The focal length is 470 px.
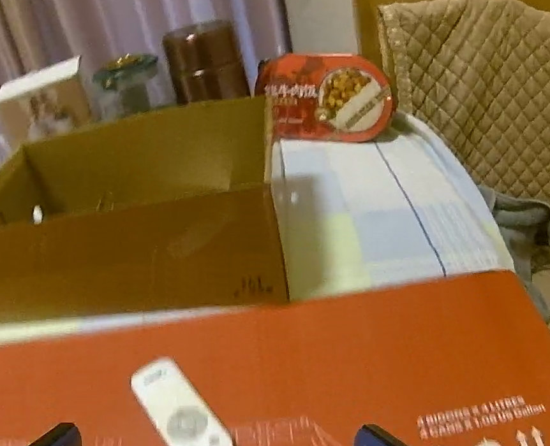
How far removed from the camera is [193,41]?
2.079ft

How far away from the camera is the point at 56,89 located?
622 millimetres

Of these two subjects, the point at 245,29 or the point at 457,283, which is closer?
the point at 457,283

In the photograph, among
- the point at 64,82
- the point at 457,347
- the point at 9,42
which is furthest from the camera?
the point at 9,42

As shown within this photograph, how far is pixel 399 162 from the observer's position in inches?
25.09

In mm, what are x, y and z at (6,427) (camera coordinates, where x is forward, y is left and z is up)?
(353, 242, -177)

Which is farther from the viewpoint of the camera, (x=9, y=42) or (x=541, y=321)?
(x=9, y=42)

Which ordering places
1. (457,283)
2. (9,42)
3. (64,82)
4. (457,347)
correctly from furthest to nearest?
(9,42) > (64,82) > (457,283) > (457,347)

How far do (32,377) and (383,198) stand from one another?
1.438 ft

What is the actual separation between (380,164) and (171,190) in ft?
0.917

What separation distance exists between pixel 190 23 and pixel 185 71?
893 mm

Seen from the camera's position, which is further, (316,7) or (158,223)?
(316,7)

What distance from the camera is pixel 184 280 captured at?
0.427 metres

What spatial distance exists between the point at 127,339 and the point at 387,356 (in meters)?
0.241

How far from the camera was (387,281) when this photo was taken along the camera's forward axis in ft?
1.478

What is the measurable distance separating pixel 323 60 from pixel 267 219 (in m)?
0.371

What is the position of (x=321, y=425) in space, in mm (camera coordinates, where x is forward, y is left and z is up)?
(331, -37, -148)

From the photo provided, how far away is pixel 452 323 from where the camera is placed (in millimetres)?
397

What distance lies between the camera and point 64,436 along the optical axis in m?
0.102

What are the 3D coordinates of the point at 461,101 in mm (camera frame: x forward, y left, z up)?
(742, -311, 212)

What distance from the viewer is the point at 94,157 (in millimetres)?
581

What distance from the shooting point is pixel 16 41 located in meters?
1.325

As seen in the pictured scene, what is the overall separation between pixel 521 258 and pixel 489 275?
0.484m
